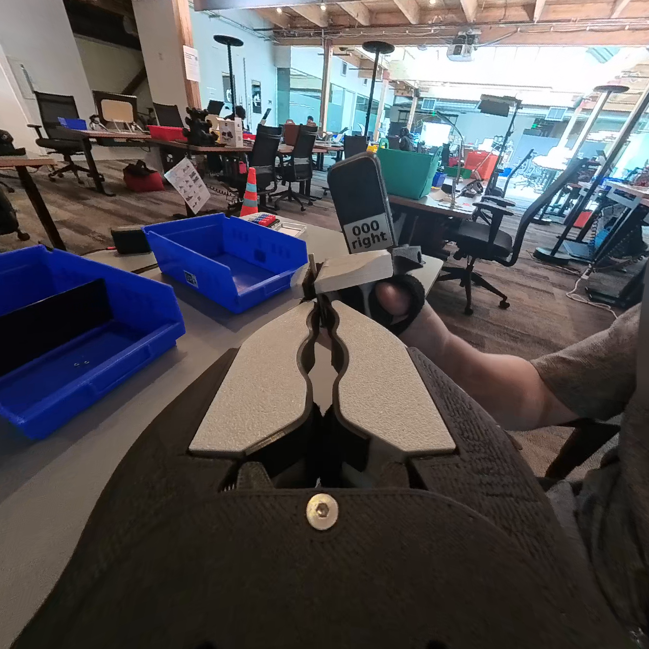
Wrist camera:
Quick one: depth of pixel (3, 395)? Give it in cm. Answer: Approx. 33.3 centimeters.
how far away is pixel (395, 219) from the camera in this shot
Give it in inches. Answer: Approx. 97.0 inches.
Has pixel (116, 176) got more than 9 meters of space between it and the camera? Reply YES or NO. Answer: NO.
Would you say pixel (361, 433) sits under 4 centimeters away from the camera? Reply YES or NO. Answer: NO.
